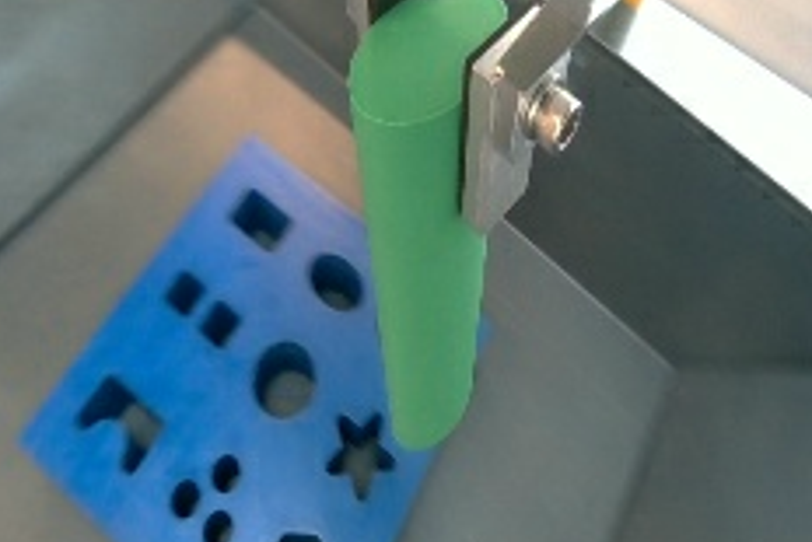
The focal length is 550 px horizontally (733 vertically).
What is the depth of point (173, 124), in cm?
50.2
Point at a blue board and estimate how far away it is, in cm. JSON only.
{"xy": [225, 424], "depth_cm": 36.4}
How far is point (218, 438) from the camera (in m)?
0.360
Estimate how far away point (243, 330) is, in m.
0.388
